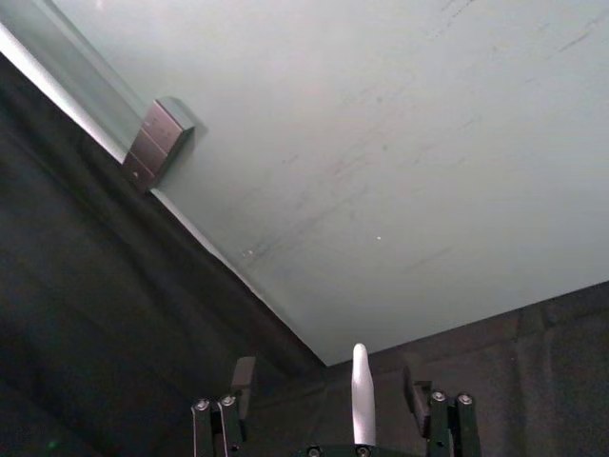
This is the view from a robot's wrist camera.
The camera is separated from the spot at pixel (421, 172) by 26.0 inches.
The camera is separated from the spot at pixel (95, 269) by 35.2 inches.
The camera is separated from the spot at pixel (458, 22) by 20.6 inches.
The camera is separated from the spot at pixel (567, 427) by 10.3 inches.
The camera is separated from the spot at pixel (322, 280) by 35.4 inches.
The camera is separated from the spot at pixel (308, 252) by 34.3 inches.
